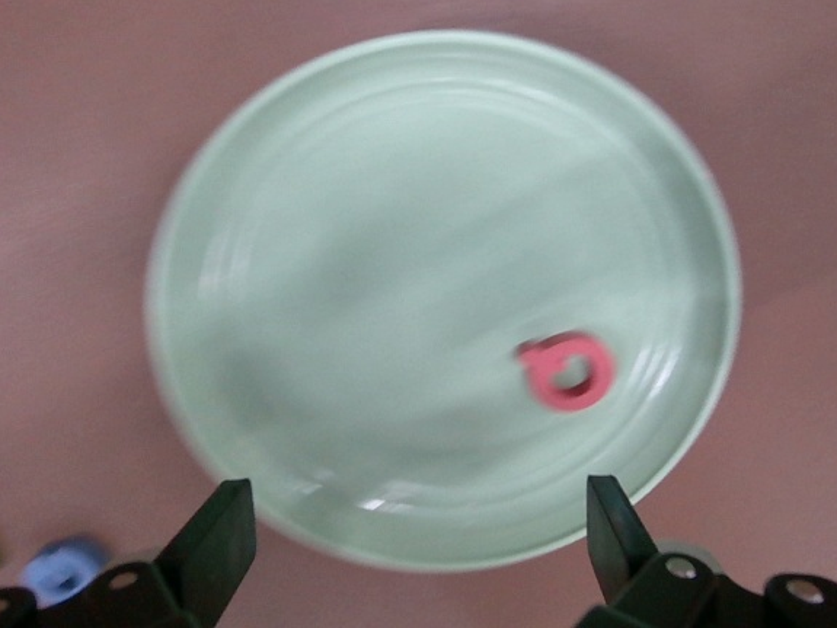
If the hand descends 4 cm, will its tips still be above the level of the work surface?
yes

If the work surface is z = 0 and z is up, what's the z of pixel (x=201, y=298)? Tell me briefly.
Pixel (x=201, y=298) is 1.6 cm above the work surface.

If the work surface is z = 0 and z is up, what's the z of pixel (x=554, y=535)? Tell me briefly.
Pixel (x=554, y=535) is 2.4 cm above the work surface.

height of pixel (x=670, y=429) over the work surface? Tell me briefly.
Measured up from the work surface, pixel (x=670, y=429) is at 2.1 cm.

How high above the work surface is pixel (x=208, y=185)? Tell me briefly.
Measured up from the work surface, pixel (x=208, y=185) is at 2.1 cm.

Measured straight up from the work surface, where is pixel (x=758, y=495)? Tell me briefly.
Measured up from the work surface, pixel (x=758, y=495) is at 0.0 cm.

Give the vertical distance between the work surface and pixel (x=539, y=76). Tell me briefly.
Pixel (x=539, y=76) is 1.8 cm above the work surface.

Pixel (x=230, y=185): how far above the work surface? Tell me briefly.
Measured up from the work surface, pixel (x=230, y=185) is at 1.6 cm.

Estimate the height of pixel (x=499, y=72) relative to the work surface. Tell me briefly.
Relative to the work surface, the height of pixel (x=499, y=72) is 1.6 cm.

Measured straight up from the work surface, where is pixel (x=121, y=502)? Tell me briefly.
Pixel (x=121, y=502) is 0.0 cm above the work surface.

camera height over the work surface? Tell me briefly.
The lens's height over the work surface is 19.9 cm.

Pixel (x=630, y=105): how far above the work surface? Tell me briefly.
Relative to the work surface, the height of pixel (x=630, y=105) is 2.4 cm.

